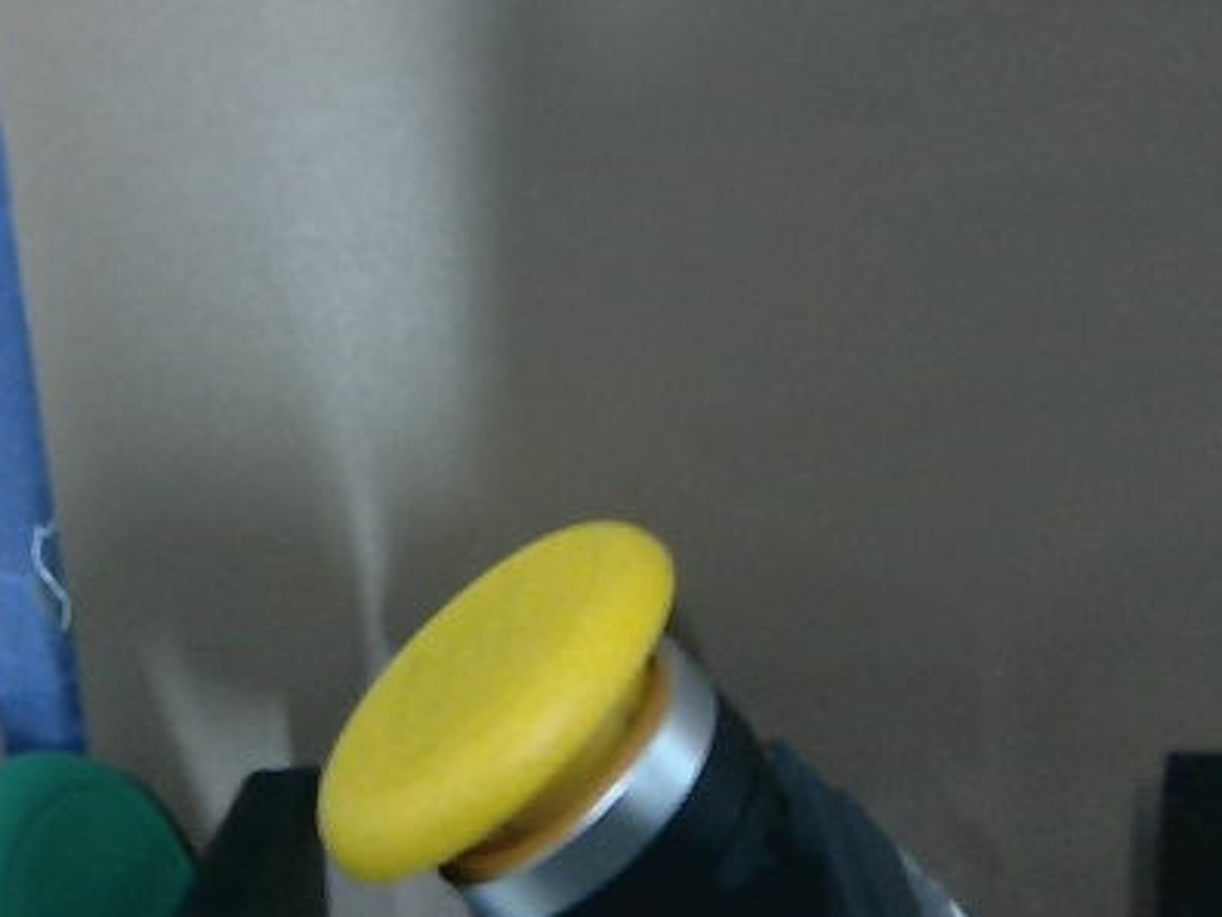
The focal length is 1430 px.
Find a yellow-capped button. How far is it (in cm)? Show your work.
Location: (492, 720)
Edges: (336, 859), (667, 558)
Span in pixels = sqrt((667 - 336)**2 + (859 - 558)**2) = 447 px
True span ~ 3.8 cm
Depth = focal length * true span / span in pixels = 1430 * 3.8 / 447 = 12.2 cm
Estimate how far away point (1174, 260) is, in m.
0.149
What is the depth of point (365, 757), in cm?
12.8
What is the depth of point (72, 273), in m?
0.150
